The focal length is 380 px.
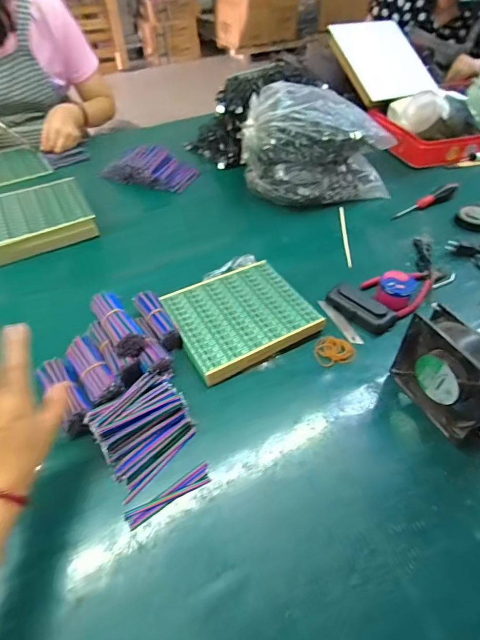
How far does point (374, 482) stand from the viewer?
42.9cm

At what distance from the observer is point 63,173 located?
2.951 ft

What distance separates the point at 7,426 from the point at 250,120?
0.665 meters

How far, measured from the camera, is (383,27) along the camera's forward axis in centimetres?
105.4

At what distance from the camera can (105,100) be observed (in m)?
1.102

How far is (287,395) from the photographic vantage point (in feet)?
1.642

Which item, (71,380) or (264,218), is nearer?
(71,380)

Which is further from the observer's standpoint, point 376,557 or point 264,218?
point 264,218

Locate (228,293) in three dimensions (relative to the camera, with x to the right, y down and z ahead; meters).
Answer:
(-0.018, -0.042, 0.606)

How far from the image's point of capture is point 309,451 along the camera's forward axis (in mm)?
451

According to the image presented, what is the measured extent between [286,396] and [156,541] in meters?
0.221

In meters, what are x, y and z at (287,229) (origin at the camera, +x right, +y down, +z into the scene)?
(0.103, -0.195, 0.830)

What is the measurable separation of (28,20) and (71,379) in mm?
948

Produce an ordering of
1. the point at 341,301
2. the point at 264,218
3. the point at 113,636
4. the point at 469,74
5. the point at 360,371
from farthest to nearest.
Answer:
the point at 469,74
the point at 264,218
the point at 341,301
the point at 360,371
the point at 113,636

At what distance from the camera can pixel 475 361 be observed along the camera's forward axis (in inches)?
15.26

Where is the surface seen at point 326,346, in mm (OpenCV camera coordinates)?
(122, 38, 545)

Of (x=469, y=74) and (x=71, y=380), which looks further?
(x=469, y=74)

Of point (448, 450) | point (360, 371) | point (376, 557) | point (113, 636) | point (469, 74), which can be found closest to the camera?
point (113, 636)

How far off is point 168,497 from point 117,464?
0.224 ft

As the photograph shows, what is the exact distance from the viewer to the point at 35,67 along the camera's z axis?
3.254 ft

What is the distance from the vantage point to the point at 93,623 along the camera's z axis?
339mm

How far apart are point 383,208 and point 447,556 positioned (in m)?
0.653

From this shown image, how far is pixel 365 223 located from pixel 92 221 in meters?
0.542
